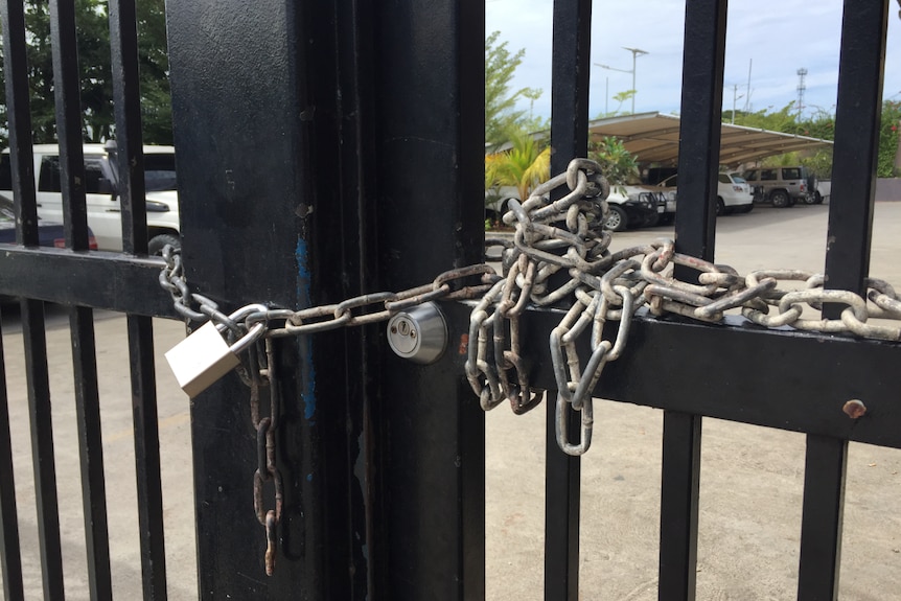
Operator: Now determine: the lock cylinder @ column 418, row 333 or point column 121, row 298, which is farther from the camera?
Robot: Point column 121, row 298
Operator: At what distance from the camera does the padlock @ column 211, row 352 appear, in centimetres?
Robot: 83.7 cm
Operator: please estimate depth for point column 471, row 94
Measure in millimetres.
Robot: 847 mm
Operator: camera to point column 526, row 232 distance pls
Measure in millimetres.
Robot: 771 mm
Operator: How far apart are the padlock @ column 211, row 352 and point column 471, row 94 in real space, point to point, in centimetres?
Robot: 26.7 cm
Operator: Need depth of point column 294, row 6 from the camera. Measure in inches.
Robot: 33.2 in
